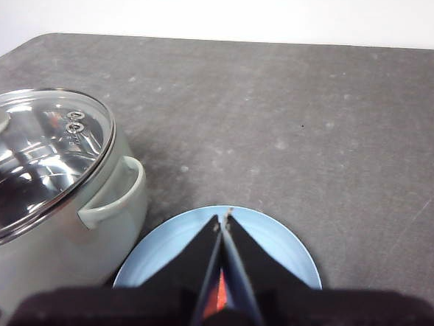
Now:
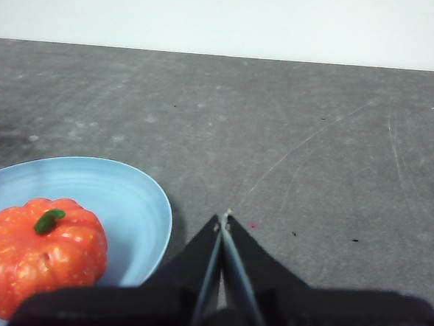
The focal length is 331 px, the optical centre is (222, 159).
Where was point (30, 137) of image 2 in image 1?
[181, 168]
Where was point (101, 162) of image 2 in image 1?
[249, 212]
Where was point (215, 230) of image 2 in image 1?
on the gripper
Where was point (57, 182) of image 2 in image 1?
hidden
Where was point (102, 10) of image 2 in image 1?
[223, 5]
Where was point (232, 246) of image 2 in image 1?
on the gripper
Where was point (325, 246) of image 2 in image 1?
out of view
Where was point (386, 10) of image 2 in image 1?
out of view
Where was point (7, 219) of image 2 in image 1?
hidden
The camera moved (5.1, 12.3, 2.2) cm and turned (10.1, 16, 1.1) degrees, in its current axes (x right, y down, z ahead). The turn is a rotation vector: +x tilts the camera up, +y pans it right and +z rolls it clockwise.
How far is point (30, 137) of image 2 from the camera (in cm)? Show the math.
Same point in image 1: (181, 168)
Lens distortion: small
With the camera's turn undone = (181, 168) rotated by (-10.1, -16, -1.1) degrees = (80, 233)
Parallax in y = 233 - 137 = 96 px
Pixels from centre = 233 - 159 = 74 px
Depth = (focal length × move down - pixels from centre × move ahead) / parallax = (331 × 12.3 - 74 × 2.2) / 96 = (4071.3 - 162.8) / 96 = 3908.5 / 96 = 40.7 cm
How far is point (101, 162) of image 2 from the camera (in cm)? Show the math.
Same point in image 1: (249, 212)
Lens distortion: small
With the camera's turn undone = (249, 212) rotated by (-10.1, -16, -1.1) degrees = (156, 276)
Parallax in y = 276 - 162 = 114 px
Pixels from centre = 276 - 159 = 117 px
Depth = (focal length × move down - pixels from centre × move ahead) / parallax = (331 × 12.3 - 117 × 2.2) / 114 = (4071.3 - 257.4) / 114 = 3813.9 / 114 = 33.5 cm
